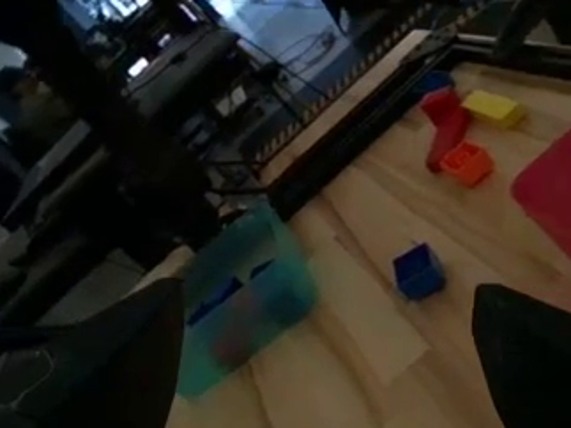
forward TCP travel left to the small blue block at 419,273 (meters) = 0.292
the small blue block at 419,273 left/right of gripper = right
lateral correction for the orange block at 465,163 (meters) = right: 0.148
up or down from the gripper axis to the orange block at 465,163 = down
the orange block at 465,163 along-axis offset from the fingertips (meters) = 0.379
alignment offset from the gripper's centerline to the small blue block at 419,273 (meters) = right: 0.094; down: 0.145
